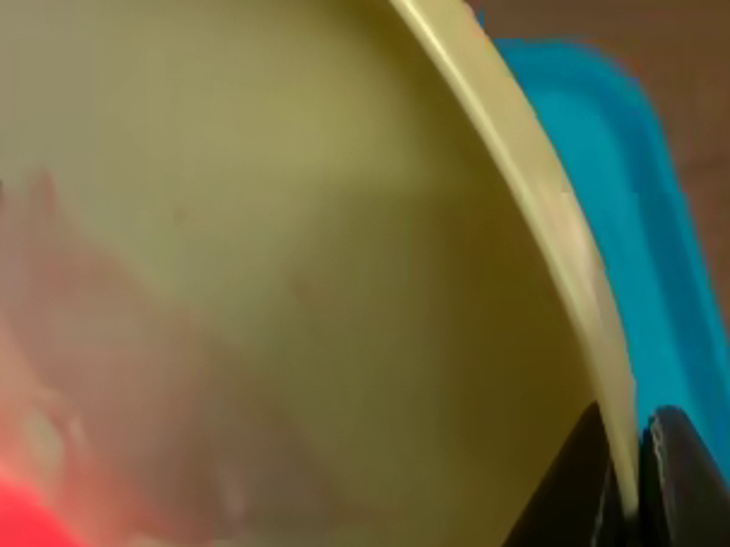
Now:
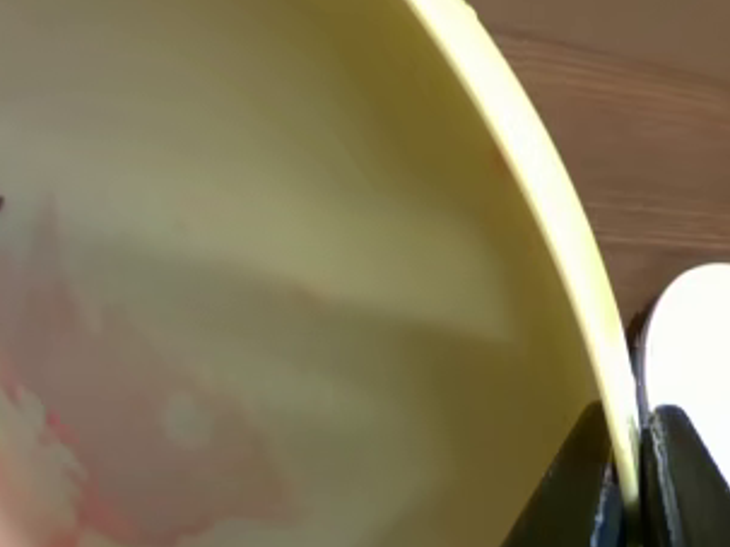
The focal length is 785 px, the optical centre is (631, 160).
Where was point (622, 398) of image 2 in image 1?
on the gripper
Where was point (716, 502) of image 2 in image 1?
on the gripper
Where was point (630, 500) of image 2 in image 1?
on the gripper
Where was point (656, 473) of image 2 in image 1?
on the gripper
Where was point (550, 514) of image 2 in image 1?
on the gripper
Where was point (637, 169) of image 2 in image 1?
out of view
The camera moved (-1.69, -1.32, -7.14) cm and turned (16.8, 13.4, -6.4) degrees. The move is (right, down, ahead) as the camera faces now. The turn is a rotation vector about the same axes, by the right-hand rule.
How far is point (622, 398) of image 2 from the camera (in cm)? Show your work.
In image 1: it moves with the camera, so can't triangulate
Depth ≈ 8.2 cm
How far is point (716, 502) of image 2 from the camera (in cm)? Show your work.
In image 1: it moves with the camera, so can't triangulate
Depth ≈ 6.8 cm
